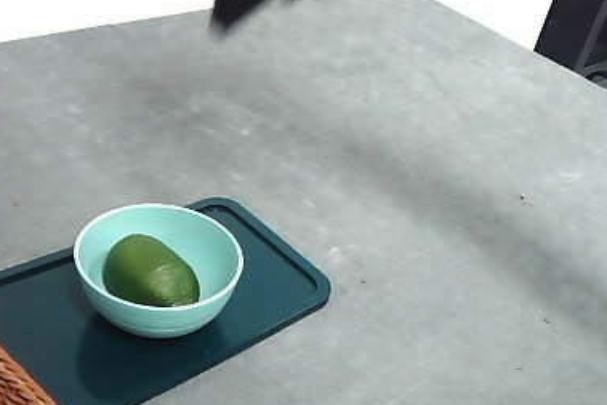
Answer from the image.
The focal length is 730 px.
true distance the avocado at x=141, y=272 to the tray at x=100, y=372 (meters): 0.078
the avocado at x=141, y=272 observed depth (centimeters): 53.3
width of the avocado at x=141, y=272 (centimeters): 7.1
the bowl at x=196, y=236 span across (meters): 0.120
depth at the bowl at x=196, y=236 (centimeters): 58.3
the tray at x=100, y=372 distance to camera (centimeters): 51.9
